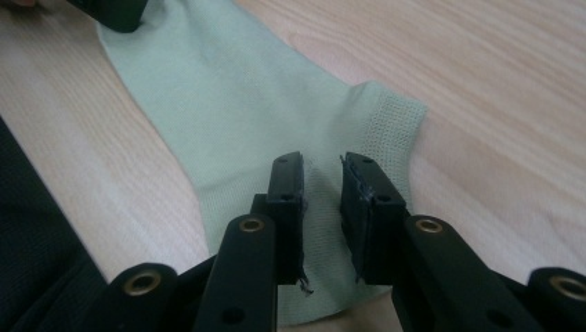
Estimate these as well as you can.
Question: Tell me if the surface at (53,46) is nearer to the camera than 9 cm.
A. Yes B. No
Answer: B

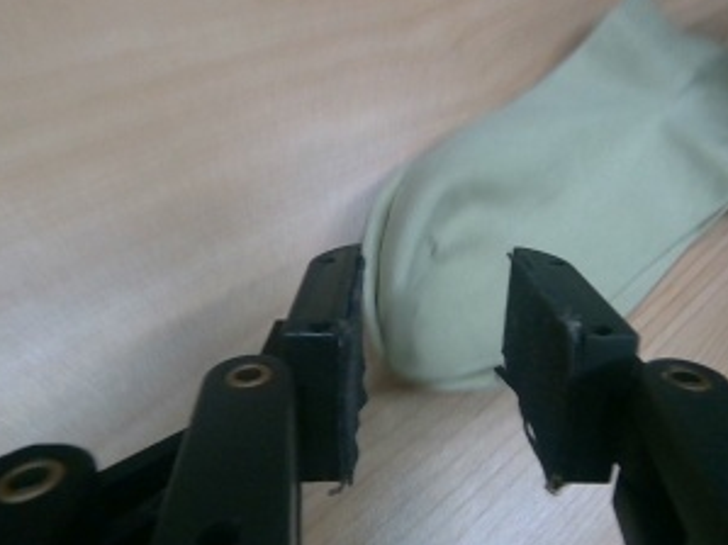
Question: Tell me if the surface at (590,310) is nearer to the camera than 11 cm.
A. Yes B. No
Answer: A

